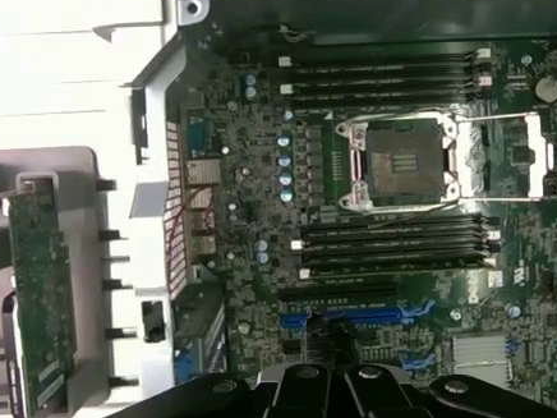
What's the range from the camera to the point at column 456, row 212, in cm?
approximately 37.9 centimeters

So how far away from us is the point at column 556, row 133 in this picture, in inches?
approximately 14.7 inches

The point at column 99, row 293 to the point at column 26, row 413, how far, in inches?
approximately 3.9 inches

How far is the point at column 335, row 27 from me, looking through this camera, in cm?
approximately 33.4 centimeters

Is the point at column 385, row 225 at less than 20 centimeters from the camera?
nope

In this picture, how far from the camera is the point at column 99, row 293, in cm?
approximately 41.2 centimeters

